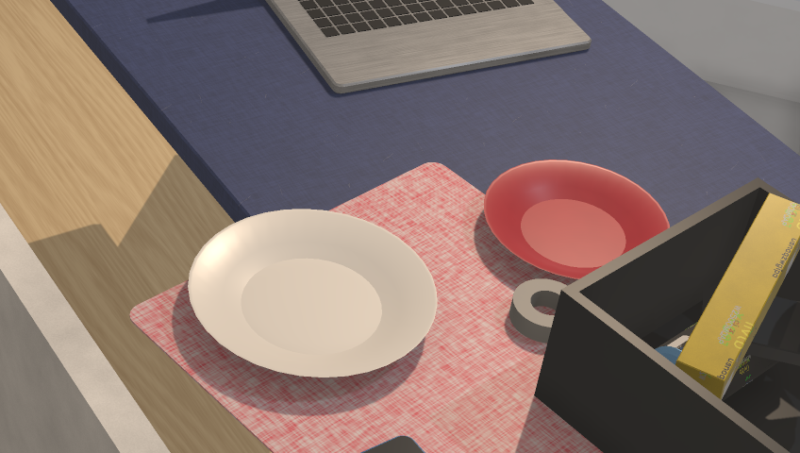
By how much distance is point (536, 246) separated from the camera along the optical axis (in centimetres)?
142.6

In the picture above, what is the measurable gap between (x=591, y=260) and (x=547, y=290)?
82 mm

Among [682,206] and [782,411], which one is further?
[682,206]

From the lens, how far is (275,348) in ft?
4.190

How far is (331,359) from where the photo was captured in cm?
127.4

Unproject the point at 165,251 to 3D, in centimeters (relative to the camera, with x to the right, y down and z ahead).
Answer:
(-39.6, 4.2, 257.7)

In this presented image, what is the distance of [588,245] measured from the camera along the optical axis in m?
1.437

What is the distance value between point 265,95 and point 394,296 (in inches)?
12.98

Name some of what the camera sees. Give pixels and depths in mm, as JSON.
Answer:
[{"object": "plate", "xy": [312, 293], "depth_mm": 1339}]

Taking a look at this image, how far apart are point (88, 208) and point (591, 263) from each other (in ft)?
4.652

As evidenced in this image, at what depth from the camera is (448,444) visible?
122.6 cm

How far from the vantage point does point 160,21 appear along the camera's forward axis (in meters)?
1.653

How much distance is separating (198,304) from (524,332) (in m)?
0.284

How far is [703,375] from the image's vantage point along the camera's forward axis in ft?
3.817

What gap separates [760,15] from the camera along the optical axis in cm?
250.3

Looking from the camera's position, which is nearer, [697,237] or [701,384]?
[701,384]

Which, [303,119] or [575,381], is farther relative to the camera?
[303,119]

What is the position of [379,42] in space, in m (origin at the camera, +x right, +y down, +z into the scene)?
(-0.022, -0.198, 1.652)
